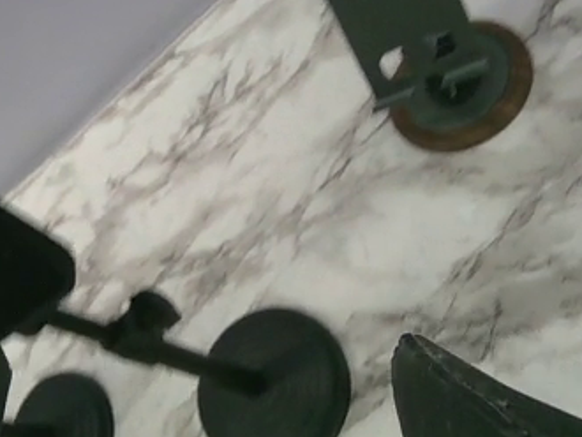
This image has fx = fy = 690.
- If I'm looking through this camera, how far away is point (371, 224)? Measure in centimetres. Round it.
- 47 centimetres
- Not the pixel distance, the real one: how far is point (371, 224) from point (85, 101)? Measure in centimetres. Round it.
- 35 centimetres
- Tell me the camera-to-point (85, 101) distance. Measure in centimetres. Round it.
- 68 centimetres
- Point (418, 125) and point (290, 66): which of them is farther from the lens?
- point (290, 66)
